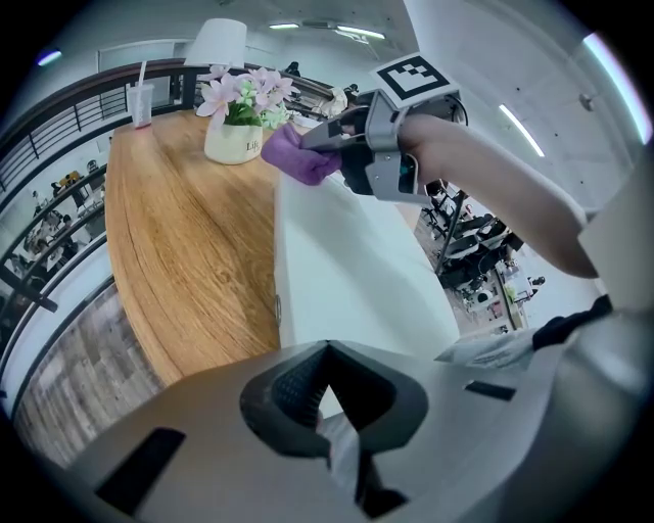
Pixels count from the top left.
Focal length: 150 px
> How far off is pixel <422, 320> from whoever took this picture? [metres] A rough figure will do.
0.17 metres or so.
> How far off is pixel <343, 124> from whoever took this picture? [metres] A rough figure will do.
0.13 metres or so.
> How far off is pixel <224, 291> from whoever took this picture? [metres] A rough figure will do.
0.15 metres or so.
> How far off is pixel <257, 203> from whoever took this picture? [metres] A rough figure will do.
0.23 metres or so.
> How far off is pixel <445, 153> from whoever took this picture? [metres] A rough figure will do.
0.10 metres or so.
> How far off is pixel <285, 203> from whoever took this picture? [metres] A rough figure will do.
0.18 metres or so.
